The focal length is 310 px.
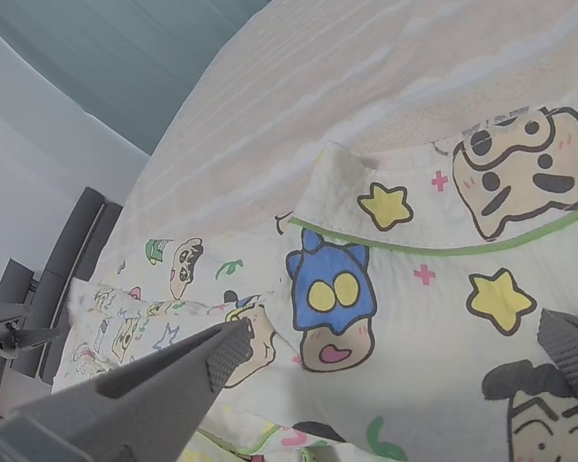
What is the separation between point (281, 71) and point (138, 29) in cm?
168.6

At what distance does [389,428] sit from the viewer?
3.49 inches

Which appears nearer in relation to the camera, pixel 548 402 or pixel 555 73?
pixel 548 402

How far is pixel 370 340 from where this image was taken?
10.7 centimetres

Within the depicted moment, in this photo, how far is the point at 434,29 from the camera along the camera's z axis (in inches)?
6.01

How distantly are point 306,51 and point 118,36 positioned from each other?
1.830 m

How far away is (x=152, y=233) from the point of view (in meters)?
0.423

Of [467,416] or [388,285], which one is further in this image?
[388,285]

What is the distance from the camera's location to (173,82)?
1.792 m

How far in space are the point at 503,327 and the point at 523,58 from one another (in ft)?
0.372

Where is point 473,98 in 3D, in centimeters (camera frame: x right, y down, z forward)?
(7.9, -5.7, 11.0)

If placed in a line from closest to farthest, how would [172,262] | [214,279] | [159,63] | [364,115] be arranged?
[364,115] < [214,279] < [172,262] < [159,63]

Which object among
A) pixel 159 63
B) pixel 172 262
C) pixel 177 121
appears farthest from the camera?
pixel 159 63

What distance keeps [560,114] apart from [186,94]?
6.880ft

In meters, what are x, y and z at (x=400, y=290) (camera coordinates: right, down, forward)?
(0.038, 0.022, 0.105)

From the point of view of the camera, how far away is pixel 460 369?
0.080 metres

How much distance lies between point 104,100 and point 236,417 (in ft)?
7.891

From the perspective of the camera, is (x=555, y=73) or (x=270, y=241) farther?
(x=270, y=241)

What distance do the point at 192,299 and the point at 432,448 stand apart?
17.7 cm

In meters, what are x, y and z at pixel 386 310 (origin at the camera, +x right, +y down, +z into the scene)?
(0.033, 0.029, 0.106)

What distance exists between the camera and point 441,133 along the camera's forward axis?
11.7 cm

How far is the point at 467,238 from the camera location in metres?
0.092

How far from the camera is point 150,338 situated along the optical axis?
0.217 m
